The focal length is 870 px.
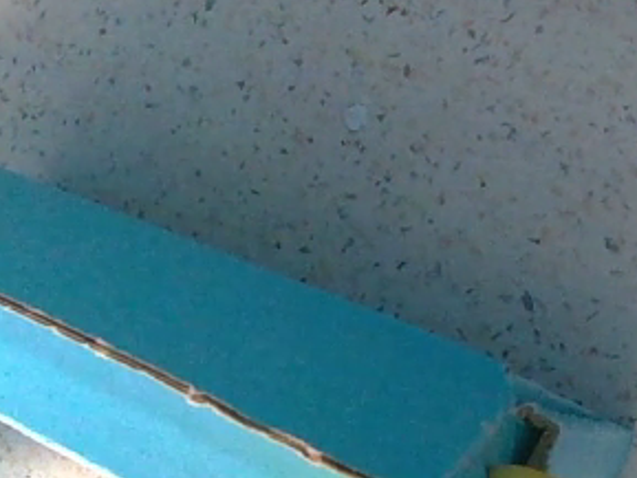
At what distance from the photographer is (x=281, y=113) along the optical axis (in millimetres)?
260

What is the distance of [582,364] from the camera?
0.702 ft

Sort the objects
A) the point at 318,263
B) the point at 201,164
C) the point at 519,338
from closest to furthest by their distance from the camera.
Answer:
the point at 519,338 < the point at 318,263 < the point at 201,164

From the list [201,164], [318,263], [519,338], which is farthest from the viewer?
[201,164]

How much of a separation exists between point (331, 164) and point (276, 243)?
29 millimetres

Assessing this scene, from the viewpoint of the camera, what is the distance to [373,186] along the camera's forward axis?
0.802 feet

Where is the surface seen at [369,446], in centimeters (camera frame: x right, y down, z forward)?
(0.5, 2.0, 8.5)

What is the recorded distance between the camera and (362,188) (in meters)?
0.246

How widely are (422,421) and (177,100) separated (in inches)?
8.11

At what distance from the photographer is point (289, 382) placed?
0.097 m

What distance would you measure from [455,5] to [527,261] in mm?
74

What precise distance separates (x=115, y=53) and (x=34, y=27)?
0.037 m

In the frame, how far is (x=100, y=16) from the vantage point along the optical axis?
0.295 metres

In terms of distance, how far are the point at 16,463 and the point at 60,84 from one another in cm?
12.3

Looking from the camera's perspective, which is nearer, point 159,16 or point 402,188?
point 402,188

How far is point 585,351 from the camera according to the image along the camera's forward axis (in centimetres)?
21.4

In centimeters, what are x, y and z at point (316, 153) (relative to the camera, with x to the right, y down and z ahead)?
(0.0, -2.5, 25.4)

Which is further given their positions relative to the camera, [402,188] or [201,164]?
[201,164]

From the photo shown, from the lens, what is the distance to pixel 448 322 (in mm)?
232

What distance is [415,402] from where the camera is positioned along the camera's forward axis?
0.093 metres

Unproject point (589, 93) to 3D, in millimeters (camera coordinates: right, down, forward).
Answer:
(71, -38, 216)

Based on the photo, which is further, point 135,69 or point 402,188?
point 135,69

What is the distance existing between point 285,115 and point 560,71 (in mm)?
83
